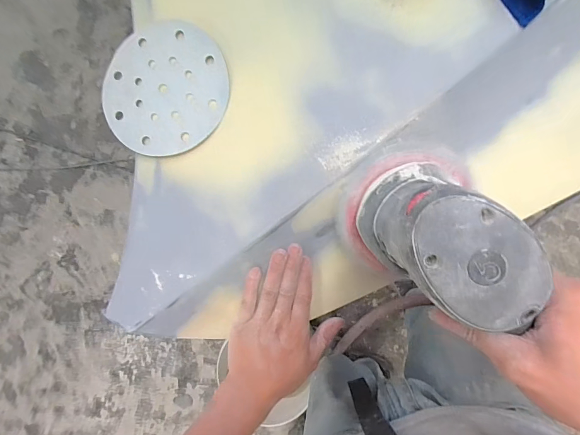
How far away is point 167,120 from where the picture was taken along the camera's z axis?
384 millimetres

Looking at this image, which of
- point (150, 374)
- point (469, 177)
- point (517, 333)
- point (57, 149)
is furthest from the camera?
point (57, 149)

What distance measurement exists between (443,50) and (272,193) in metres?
0.22

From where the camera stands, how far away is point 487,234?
0.641ft

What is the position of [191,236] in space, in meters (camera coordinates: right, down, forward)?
(-0.106, 0.020, 0.376)

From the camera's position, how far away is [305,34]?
14.35 inches

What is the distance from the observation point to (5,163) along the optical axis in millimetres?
1662

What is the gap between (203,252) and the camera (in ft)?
1.23

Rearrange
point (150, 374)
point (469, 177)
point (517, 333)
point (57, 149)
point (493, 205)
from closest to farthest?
point (493, 205), point (517, 333), point (469, 177), point (150, 374), point (57, 149)

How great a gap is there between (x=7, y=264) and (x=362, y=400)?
1.78 metres

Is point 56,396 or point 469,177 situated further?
point 56,396

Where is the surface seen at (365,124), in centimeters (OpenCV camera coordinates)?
(7.7, -9.5, 35.5)

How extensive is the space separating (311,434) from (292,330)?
0.29m

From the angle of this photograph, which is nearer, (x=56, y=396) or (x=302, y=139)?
(x=302, y=139)

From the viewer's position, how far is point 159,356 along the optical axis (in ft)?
4.49

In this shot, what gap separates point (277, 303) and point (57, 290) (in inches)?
58.70

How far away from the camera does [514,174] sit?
0.36 m

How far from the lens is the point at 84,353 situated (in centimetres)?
142.4

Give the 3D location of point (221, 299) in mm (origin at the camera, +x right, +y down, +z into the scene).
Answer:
(-77, 92, 395)

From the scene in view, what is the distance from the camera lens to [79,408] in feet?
4.52

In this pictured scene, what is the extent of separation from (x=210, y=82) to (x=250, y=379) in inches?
12.78

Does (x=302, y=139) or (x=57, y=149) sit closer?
(x=302, y=139)

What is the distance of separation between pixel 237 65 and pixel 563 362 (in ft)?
1.23
